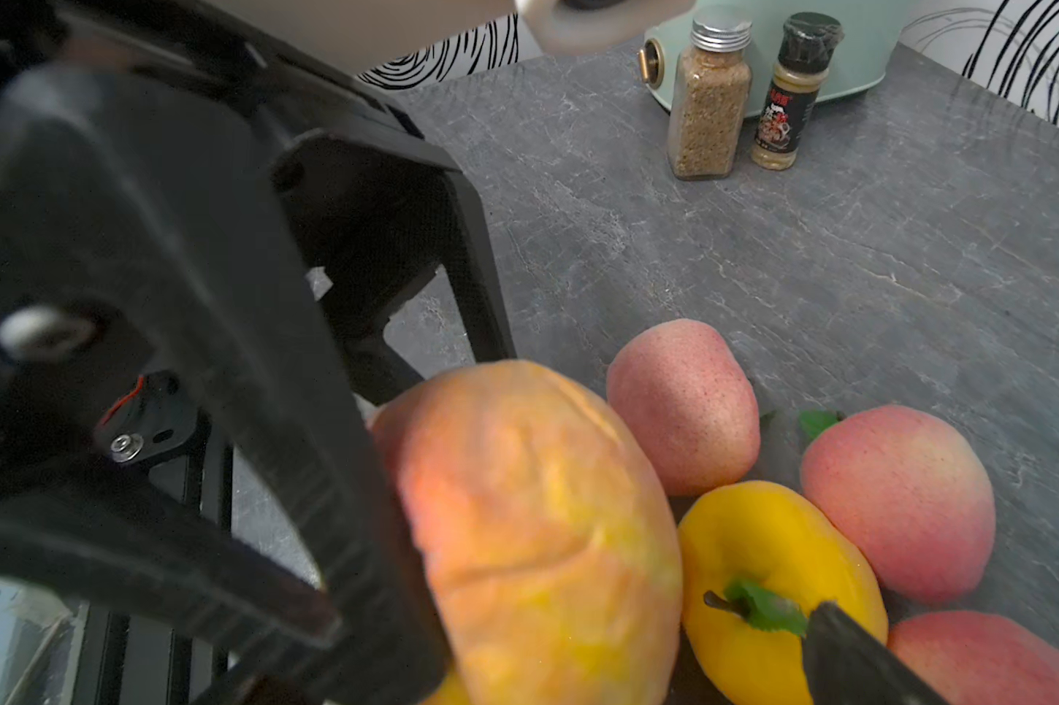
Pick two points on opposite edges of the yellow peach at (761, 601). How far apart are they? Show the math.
True size ≈ 7.1 cm
Edge pixels: (700, 666), (834, 526)
Apparent size = sqrt((834 - 700)^2 + (666 - 526)^2) = 194 px
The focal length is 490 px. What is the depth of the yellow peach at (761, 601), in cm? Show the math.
Depth = focal length * true size / apparent size = 490 * 7.1 / 194 = 17.9 cm
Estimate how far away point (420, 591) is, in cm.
6.7
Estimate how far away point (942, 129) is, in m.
0.453
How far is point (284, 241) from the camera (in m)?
0.062
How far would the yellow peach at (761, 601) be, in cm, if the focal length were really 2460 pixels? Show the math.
Depth = focal length * true size / apparent size = 2460 * 7.1 / 194 = 90.0 cm
